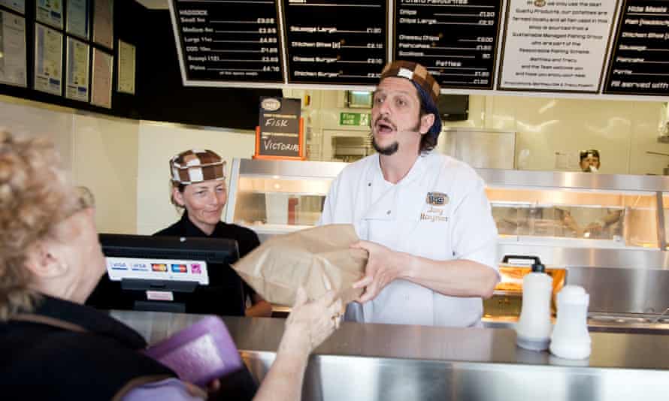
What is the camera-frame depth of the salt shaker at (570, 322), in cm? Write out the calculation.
Edges: (578, 285), (569, 359)
Physical size parallel to the image plane ≈ 14.4 cm
Size in pixels = √((578 − 569)² + (359 − 285)²) = 75 px
Focal length ≈ 580 px
Depth = focal length × physical size ÷ size in pixels = 580 × 14.4 ÷ 75 = 111.4 cm
